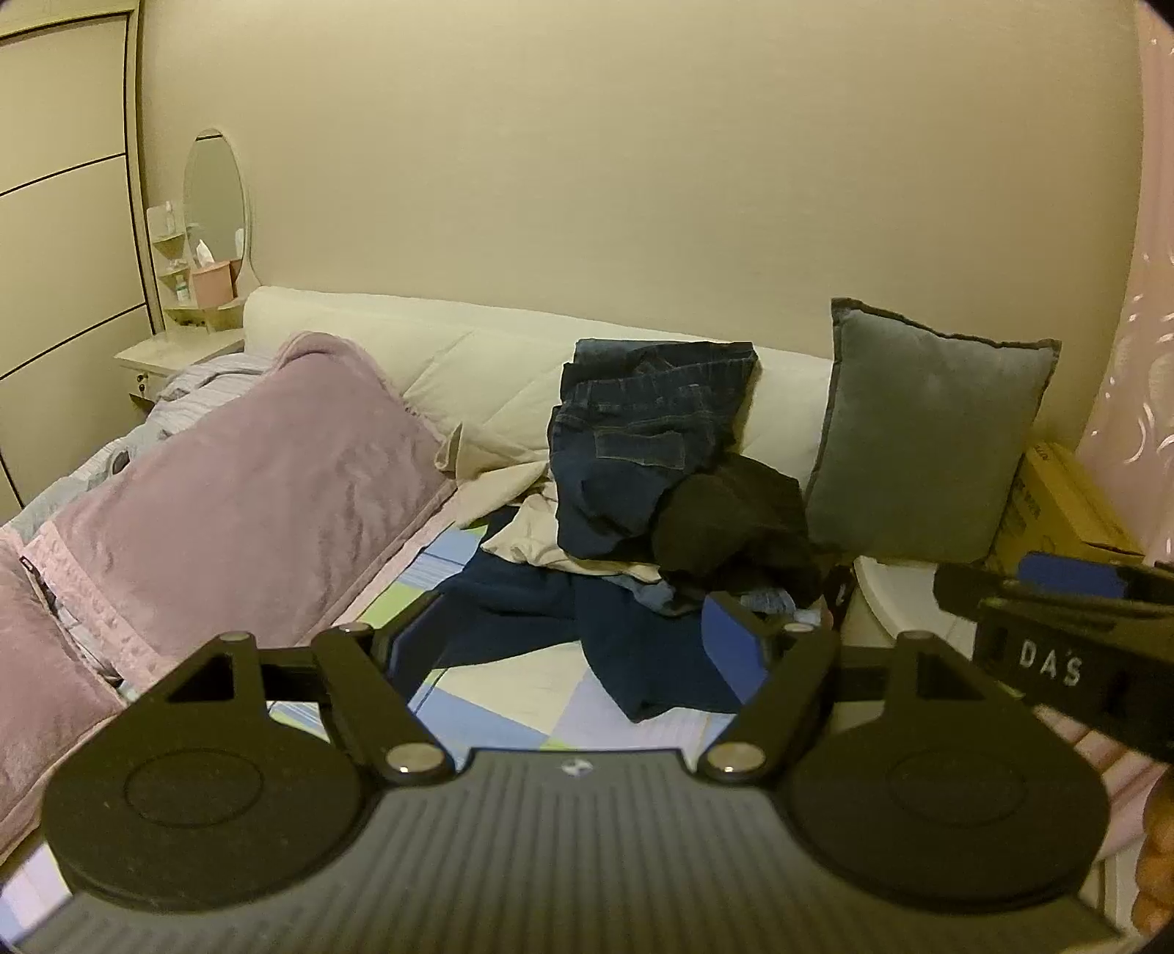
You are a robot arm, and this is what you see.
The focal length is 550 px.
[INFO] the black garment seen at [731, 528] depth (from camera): 25.9 inches.
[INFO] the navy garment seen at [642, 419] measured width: 9.6 inches.
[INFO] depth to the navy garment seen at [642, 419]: 32.0 inches.
